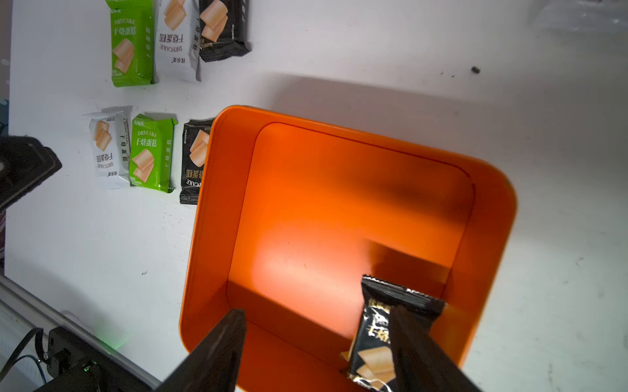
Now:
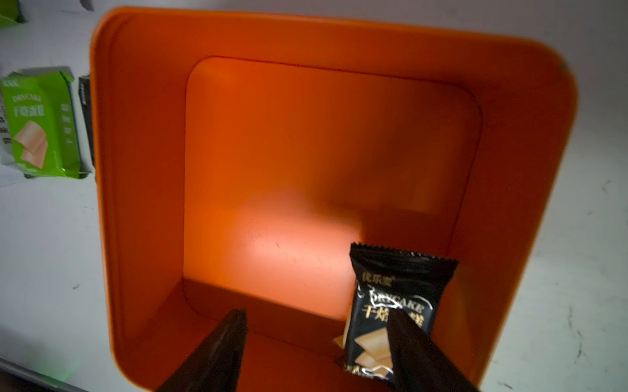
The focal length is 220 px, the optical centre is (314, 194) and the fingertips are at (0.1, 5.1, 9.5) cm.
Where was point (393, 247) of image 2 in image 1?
[395, 283]
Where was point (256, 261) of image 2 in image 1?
[287, 276]
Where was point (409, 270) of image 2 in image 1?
[406, 303]
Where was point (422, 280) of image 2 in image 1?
[416, 312]
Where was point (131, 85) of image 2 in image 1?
[226, 143]
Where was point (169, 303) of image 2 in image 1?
[216, 297]
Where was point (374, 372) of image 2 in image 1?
[370, 384]
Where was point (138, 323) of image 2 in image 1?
[196, 308]
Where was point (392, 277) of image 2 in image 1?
[392, 306]
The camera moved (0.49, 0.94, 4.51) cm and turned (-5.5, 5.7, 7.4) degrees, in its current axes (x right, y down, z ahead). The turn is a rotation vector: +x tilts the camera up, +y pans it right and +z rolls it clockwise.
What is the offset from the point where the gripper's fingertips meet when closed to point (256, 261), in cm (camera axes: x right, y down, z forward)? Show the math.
Match in image 1: (287, 276)
Lens distortion: small, but non-square pixels can throw off triangulation
Estimated depth ≈ 16.2 cm
Right of the camera ≈ -4.2 cm
Down from the camera ≈ 4.6 cm
Offset = (right, down, depth) − fingertips = (-4.2, 4.6, 16.2) − (0.1, 5.1, 9.5) = (-4.3, -0.5, 6.7) cm
Between the fingers? no
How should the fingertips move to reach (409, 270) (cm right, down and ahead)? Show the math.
Match in image 1: (406, 303)
Lens distortion: small
Without the rotation = (406, 303) rotated by (5.5, -5.7, -7.4) degrees = (389, 264)
Shift in x = 389 − 409 = -20 px
Pixels from centre = 389 − 314 = 75 px
Depth = (focal length × move right − pixels from centre × move ahead) / shift = (220 × 0.49 − 75 × 4.51) / (-20) = (107.8 − 338.25) / (-20) = -230.45 / (-20) = 11.5 cm
Right of the camera ≈ 5.0 cm
Down from the camera ≈ 3.7 cm
Offset = (right, down, depth) − fingertips = (5.0, 3.7, 11.5) − (0.1, 5.1, 9.5) = (4.9, -1.4, 2.0) cm
Between the fingers? no
